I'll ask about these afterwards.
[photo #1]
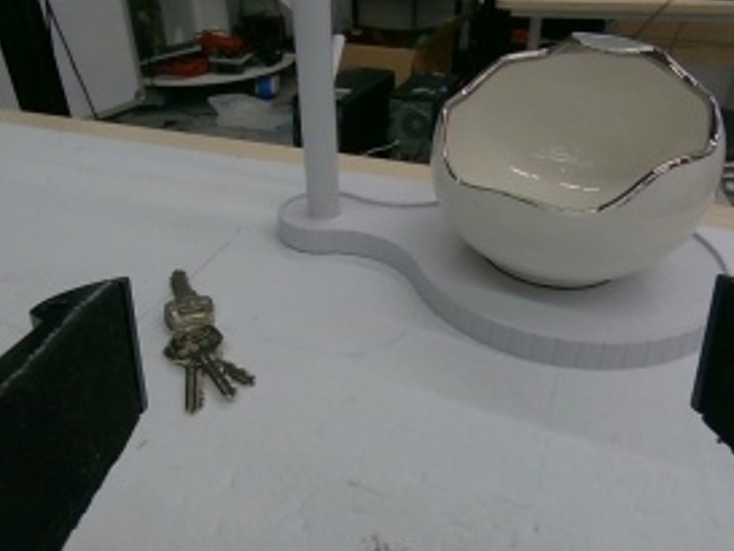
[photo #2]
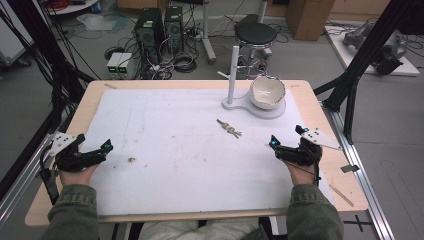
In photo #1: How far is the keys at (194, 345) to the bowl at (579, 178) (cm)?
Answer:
Best guess: 23.1 cm.
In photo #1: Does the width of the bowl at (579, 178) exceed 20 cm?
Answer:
No.
